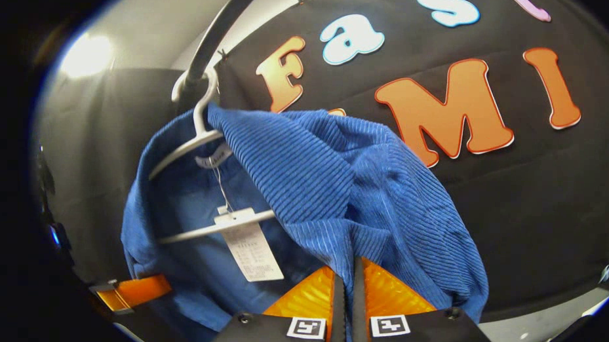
Please compute the straight-line distance between the spot at (x=417, y=148) and the spot at (x=470, y=118). I need it in mm. Format: JSON

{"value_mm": 194}

Please compute the straight-line distance between the spot at (x=326, y=145) and the spot at (x=498, y=225). I need it in mm. Format: JSON

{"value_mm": 695}

Please compute the straight-line distance between the spot at (x=183, y=83) and the spot at (x=218, y=38). I need it in mm. Format: JSON

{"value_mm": 80}

farther from camera: the spot at (x=183, y=83) or the spot at (x=356, y=28)? Format: JSON

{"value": "spot at (x=356, y=28)"}

Measure how much further back the spot at (x=470, y=118) is relative to the spot at (x=326, y=145). I need it in mm. Format: JSON

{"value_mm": 261}

